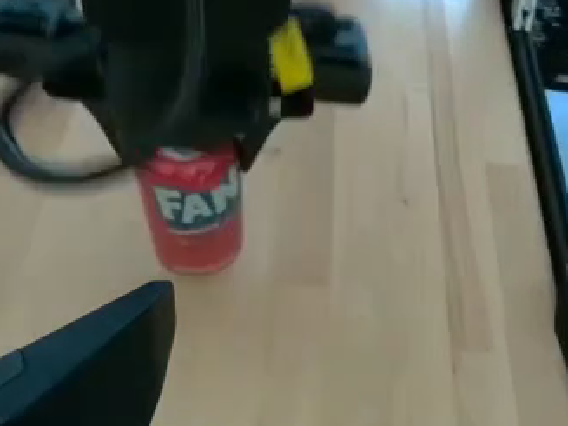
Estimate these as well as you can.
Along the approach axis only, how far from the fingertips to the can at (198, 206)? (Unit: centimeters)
roughly 22.6 centimeters
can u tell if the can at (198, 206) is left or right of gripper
left
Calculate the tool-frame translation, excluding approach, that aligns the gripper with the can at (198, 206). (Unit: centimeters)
7.7 centimeters left; 6.2 centimeters down
